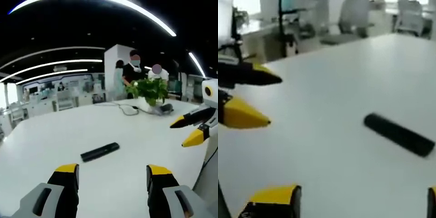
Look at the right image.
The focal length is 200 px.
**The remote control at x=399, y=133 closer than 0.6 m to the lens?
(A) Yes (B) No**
(A)

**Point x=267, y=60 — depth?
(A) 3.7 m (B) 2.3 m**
(B)

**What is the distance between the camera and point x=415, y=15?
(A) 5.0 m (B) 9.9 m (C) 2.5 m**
(C)

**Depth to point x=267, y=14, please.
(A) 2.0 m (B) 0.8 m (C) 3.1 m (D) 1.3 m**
(C)

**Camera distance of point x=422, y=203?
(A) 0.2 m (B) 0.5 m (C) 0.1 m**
(A)

